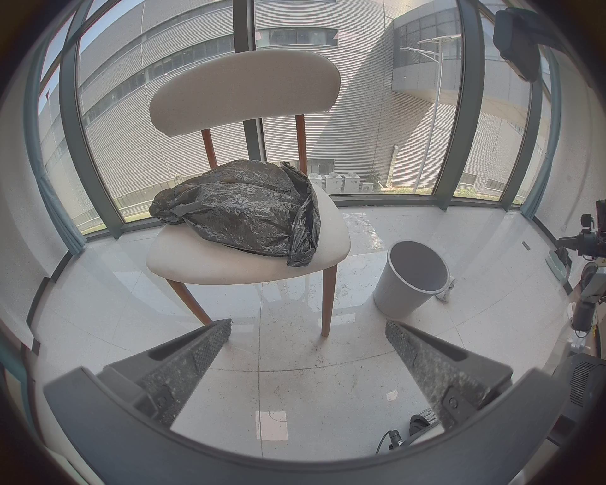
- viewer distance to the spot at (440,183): 43.7 inches
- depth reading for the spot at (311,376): 17.2 inches
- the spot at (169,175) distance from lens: 34.8 inches
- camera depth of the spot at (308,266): 9.3 inches
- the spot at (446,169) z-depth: 39.7 inches
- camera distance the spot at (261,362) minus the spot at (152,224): -21.1 inches
